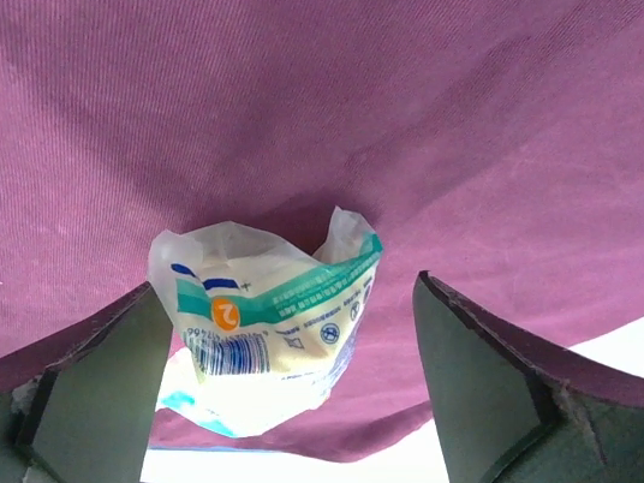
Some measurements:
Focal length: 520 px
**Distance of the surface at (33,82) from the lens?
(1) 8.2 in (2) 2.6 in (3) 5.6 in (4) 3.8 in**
4

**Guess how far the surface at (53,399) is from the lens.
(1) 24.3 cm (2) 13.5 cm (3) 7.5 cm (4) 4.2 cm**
3

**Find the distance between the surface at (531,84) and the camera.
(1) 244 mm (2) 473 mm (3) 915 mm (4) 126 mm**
4

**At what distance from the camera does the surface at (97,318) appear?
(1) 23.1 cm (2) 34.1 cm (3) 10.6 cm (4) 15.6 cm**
3

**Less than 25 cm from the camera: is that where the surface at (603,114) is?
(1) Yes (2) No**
1

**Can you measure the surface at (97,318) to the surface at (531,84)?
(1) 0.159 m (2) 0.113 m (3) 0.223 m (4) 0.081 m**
2

